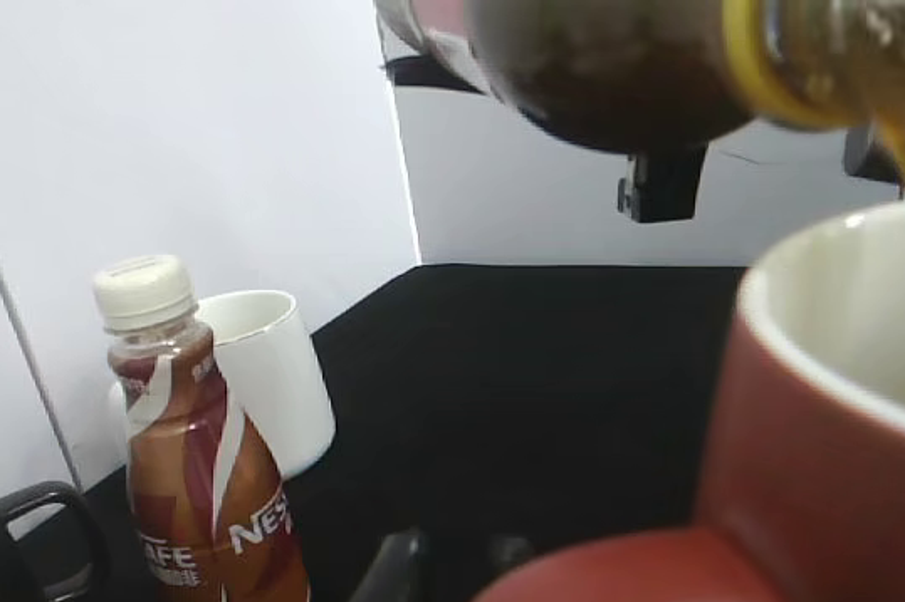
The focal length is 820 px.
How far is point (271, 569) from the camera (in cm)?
32.7
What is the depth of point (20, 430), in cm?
45.0
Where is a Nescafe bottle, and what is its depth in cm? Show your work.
Pixel: (210, 510)
Opposite edges: (128, 476), (262, 440)
Apparent size = √((262 − 128)² + (476 − 440)²) = 139 px
Actual size ≈ 5.1 cm
Distance from the camera = focal length × actual size ÷ apparent size = 820 × 5.1 ÷ 139 = 30.1 cm
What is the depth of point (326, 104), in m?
0.677
